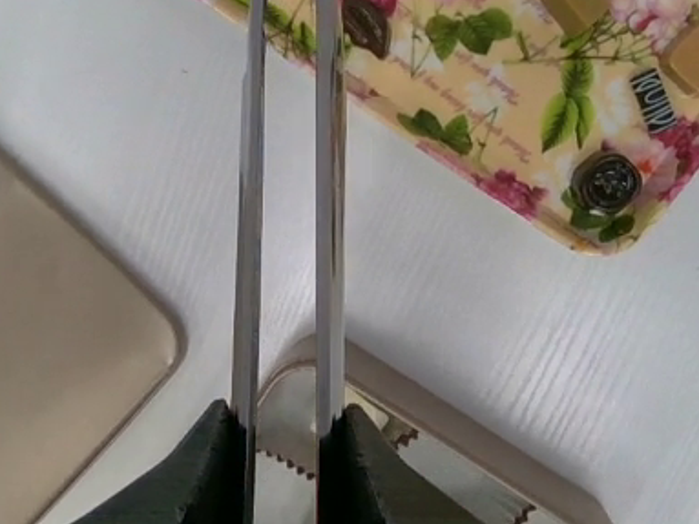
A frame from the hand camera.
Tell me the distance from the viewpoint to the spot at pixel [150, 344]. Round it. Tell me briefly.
The camera is 0.35 m from the spot at pixel [150, 344].
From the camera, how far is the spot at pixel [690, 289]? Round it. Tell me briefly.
Looks like 0.33 m.
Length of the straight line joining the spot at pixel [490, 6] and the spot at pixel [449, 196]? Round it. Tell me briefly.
Straight line: 0.08 m.
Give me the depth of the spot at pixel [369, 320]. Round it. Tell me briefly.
Around 0.35 m.
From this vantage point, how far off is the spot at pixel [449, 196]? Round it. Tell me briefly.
It's about 0.34 m away.
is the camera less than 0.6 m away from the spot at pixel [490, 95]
Yes
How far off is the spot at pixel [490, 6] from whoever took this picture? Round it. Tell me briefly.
0.33 m.
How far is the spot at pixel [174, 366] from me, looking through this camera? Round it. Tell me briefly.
Somewhere near 0.35 m.
